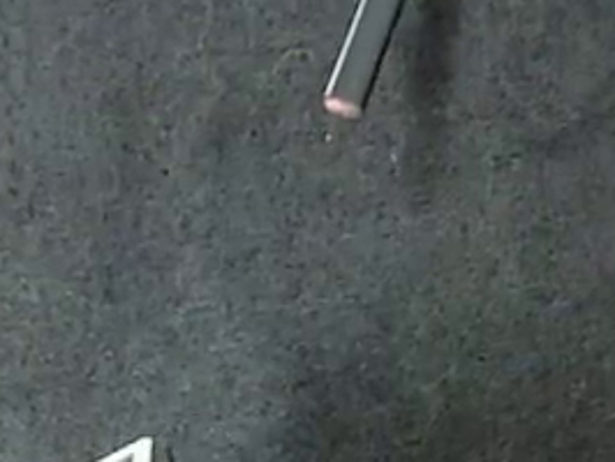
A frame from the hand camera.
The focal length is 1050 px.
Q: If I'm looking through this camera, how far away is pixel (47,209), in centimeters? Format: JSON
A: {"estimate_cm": 15.5}
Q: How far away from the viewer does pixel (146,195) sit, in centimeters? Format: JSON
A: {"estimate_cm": 15.2}
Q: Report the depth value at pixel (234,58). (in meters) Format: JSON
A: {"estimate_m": 0.152}
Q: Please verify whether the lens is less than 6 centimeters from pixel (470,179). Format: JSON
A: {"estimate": false}
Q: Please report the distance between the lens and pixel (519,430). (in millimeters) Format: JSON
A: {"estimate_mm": 136}
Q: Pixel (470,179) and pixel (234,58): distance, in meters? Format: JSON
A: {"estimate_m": 0.038}
